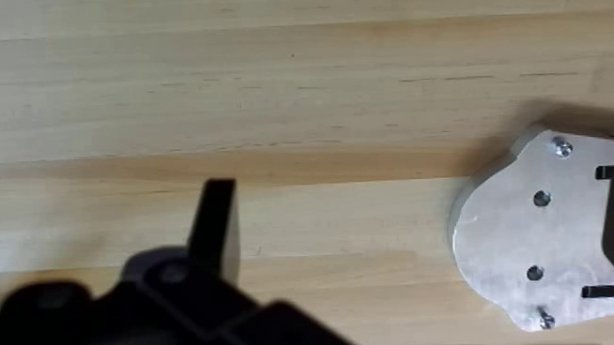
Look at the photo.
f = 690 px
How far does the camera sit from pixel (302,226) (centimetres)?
Maybe 59.0 cm.
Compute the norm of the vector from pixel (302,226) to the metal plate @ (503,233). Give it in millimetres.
About 168 mm, straight-line.
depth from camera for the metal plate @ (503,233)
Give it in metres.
Maybe 0.580 m.
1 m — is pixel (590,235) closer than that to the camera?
yep
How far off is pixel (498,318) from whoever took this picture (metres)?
0.634 m, roughly.
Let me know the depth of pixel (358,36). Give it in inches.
About 20.7 in from the camera.
